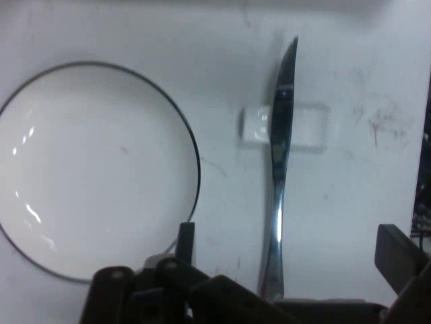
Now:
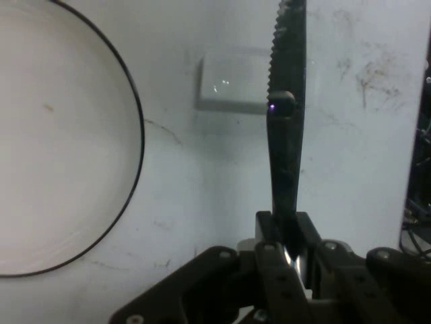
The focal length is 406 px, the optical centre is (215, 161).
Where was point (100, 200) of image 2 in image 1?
[164, 220]
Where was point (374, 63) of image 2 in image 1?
[383, 110]
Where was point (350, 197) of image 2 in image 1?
[365, 218]
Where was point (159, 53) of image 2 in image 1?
[210, 105]
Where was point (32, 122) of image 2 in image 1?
[112, 160]
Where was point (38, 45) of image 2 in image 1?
[116, 101]
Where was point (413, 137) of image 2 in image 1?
[416, 169]
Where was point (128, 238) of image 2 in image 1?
hidden
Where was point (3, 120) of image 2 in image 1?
[89, 158]
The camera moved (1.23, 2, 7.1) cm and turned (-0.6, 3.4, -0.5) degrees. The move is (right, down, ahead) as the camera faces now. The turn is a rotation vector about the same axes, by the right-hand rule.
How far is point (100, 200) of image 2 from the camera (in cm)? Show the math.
Match in image 1: (164, 220)
Lens distortion: small
With the camera's turn undone = (164, 220) rotated by (0.6, -3.4, 0.5) degrees = (139, 216)
Parallax in x = 139 − 100 = 39 px
Pixels from centre = 139 − 215 = -76 px
Depth = (focal length × move right − pixels from centre × move ahead) ÷ parallax = (406 × 1.23 − (-76) × 7.1) ÷ 39 = (499.38 − (-539.6)) ÷ 39 = 1038.98 ÷ 39 = 26.6 cm
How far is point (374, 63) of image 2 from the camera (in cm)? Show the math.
Match in image 1: (383, 110)
Lens distortion: small
With the camera's turn undone = (383, 110) rotated by (0.6, -3.4, 0.5) degrees = (356, 108)
Parallax in y = 108 − 63 = 45 px
Pixels from centre = 108 − 161 = -53 px
Depth = (focal length × move down − pixels from centre × move ahead) ÷ parallax = (406 × 2 − (-53) × 7.1) ÷ 45 = (812 − (-376.3)) ÷ 45 = 1188.3 ÷ 45 = 26.4 cm
